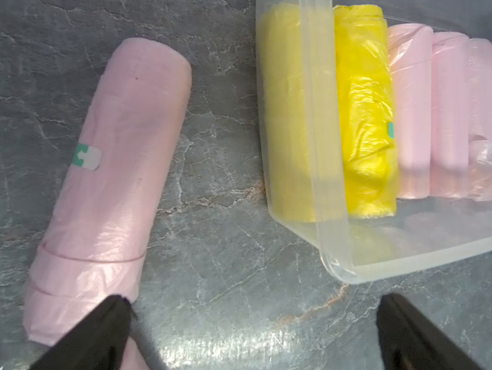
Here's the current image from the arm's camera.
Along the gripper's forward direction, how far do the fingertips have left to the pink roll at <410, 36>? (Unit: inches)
Around 6.7in to go.

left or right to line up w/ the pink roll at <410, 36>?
Right!

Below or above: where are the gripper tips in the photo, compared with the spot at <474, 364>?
In the photo, the gripper tips are above the spot at <474, 364>.

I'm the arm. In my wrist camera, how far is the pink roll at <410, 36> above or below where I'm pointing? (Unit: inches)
Jog 2.3in up.

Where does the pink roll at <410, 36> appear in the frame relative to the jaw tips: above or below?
The pink roll at <410, 36> appears above the jaw tips in the frame.

